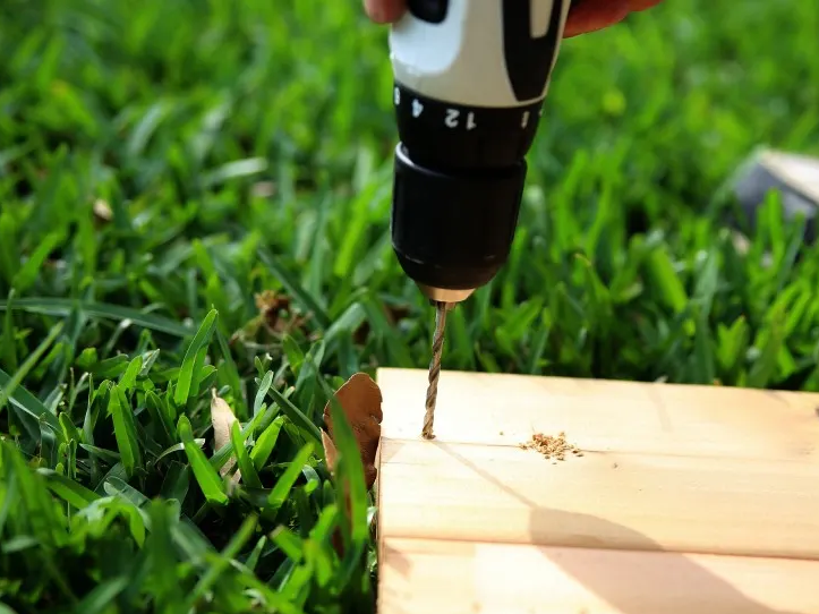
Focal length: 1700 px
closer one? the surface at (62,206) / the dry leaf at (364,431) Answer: dry leaf at (364,431)
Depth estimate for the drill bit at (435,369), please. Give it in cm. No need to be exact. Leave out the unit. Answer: 55
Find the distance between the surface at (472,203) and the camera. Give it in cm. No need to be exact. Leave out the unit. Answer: 50
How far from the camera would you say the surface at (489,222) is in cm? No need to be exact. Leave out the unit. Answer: 50
